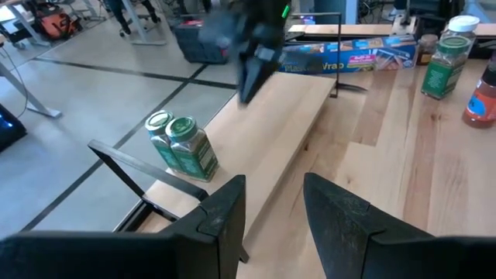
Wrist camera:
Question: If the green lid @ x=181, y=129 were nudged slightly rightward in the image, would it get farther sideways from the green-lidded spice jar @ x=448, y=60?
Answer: no

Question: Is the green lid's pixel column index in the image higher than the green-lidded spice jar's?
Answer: no

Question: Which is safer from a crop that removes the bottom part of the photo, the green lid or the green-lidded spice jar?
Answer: the green-lidded spice jar

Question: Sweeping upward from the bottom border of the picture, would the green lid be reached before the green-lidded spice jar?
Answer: yes

